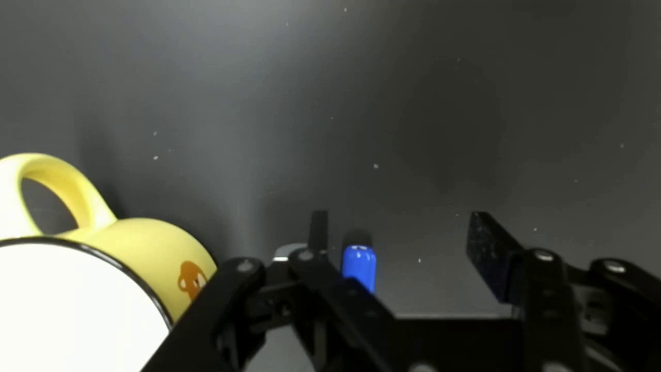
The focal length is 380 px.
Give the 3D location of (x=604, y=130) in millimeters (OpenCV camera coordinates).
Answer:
(161, -34, 224)

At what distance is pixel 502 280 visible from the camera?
0.437 ft

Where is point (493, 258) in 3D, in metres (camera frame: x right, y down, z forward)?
(0.059, 0.026, 0.140)

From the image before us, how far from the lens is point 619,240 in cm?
23.0

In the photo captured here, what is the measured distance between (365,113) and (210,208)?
0.103 meters

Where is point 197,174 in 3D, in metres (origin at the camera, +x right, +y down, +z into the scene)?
(-0.076, -0.008, 0.212)

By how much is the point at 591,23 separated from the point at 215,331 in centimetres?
25.5

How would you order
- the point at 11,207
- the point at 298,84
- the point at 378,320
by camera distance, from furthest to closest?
the point at 298,84, the point at 11,207, the point at 378,320

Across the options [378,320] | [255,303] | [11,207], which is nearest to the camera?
[378,320]

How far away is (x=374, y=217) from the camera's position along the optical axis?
0.722ft

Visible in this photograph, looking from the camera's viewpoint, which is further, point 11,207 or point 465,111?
point 465,111

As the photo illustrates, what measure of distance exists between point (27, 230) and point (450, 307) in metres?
0.208

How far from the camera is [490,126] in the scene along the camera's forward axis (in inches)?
8.68

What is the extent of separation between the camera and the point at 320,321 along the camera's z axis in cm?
10.0

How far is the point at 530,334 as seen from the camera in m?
0.079

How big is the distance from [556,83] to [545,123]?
2.4 centimetres

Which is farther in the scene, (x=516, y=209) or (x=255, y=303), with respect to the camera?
(x=516, y=209)

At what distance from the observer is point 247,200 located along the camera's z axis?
0.215 m

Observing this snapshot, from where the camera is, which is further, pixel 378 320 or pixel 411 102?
pixel 411 102

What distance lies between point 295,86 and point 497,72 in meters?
0.116

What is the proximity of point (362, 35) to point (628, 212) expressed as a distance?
0.625 feet

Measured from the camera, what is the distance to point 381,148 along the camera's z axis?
0.218 metres

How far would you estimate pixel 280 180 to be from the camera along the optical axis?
216mm
